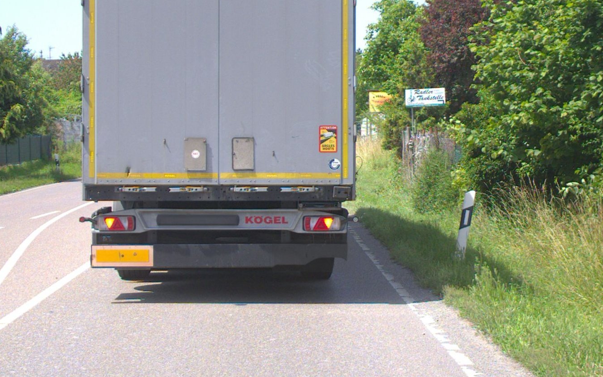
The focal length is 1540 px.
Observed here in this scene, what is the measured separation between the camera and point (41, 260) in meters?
19.5

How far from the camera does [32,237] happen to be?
24.4 meters

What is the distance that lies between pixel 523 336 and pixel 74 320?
3.91 metres

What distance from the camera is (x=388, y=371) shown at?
10.5 metres

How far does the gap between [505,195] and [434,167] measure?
464 inches

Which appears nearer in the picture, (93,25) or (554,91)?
(93,25)

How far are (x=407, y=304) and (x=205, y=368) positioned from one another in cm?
453

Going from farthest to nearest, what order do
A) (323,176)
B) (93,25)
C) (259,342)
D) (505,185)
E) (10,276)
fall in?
(505,185)
(10,276)
(93,25)
(323,176)
(259,342)

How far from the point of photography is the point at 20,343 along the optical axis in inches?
460

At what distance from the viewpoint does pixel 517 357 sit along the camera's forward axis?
10.8 meters

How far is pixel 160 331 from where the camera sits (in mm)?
12481

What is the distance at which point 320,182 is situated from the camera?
14.1 metres

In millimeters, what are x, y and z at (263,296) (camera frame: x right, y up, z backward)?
(-373, -1050, -15108)

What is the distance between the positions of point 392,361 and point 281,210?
22.4 feet

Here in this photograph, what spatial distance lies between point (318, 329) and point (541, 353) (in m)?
2.79

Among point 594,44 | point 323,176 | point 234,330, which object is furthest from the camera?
point 594,44

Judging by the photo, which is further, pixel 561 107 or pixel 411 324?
pixel 561 107

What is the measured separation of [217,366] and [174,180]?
3802 millimetres

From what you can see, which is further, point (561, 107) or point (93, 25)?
point (561, 107)

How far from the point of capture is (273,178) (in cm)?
1395

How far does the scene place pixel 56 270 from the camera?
18.1 m

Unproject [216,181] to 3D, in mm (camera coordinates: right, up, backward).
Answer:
(-774, 64, -14019)

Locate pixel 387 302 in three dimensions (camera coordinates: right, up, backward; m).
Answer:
(0.83, -1.09, -14.78)
